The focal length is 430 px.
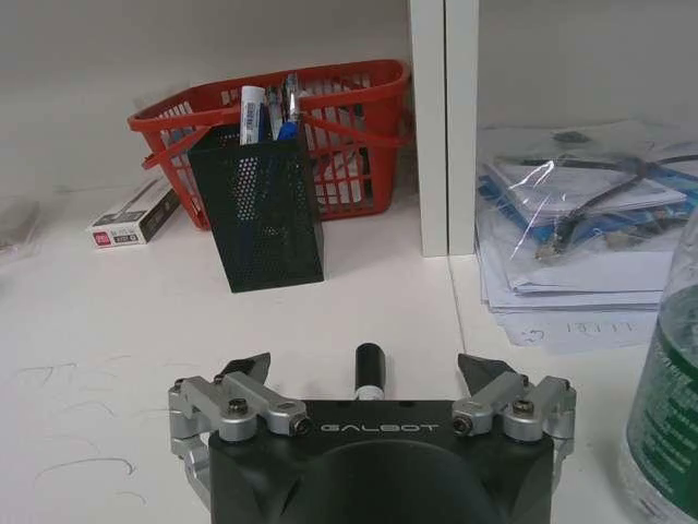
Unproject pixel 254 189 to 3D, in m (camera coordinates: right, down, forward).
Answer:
(-0.058, -0.050, 0.282)

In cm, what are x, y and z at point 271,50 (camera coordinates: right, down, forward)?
(-8.2, -24.3, 48.2)

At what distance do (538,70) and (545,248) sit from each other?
11.16 inches

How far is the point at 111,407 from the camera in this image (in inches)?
9.60

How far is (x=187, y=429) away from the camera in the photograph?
16.3 centimetres

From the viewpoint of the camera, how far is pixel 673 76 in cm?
45.4

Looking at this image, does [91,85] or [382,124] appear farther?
[91,85]

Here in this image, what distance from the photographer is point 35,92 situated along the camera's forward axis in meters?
0.539

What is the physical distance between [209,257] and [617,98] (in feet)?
1.539

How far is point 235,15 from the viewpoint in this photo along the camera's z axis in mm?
467

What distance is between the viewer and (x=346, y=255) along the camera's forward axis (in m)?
0.351

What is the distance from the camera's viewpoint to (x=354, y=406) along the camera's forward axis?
0.140 meters

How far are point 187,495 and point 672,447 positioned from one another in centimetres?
18.7

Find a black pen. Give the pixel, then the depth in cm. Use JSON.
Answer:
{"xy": [369, 372], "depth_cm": 21.8}

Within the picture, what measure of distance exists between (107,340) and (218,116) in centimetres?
18.7

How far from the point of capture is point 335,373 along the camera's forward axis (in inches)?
9.55

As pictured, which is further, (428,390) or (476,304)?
(476,304)

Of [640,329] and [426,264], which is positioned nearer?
[640,329]
